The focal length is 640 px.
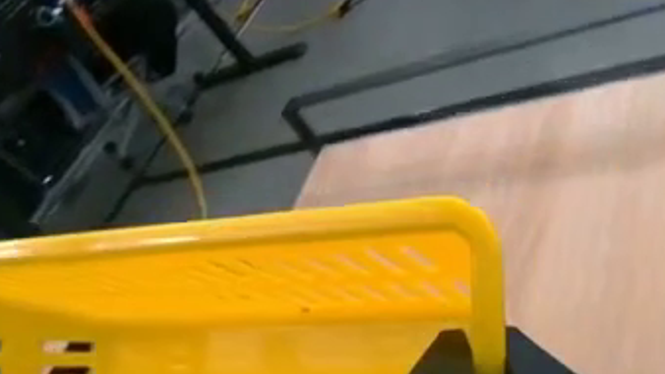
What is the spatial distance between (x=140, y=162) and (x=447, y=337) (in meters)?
3.625

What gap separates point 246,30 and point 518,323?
402.4 cm

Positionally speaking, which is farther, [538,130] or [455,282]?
[538,130]

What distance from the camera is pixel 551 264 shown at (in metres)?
0.217

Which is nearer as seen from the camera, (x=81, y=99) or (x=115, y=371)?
(x=115, y=371)

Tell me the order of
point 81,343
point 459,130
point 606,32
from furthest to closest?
point 606,32 > point 459,130 > point 81,343

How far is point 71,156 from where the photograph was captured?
353.0 centimetres

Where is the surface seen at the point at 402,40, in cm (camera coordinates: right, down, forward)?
(32.0, -64.5, 288.8)

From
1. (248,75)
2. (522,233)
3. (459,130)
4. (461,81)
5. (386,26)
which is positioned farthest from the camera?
(248,75)

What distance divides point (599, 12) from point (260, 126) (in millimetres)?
1587

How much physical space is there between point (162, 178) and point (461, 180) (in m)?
3.143

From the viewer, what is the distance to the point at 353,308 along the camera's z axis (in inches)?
6.31

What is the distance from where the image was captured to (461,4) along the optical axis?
280.2 centimetres

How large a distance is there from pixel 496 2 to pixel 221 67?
5.581ft

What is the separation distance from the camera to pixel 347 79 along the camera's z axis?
9.554 feet

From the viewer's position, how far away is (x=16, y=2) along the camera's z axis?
8.090 feet

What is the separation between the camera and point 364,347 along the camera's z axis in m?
0.164

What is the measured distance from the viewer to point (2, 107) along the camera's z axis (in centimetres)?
237.8

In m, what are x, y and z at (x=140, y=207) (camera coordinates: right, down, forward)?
(-0.898, 0.107, 3.205)

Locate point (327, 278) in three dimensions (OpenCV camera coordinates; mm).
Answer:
(-1, 19, 135)

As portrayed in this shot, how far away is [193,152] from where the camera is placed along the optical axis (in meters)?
3.300

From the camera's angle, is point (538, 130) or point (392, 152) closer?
point (538, 130)

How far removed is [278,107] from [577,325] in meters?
2.984
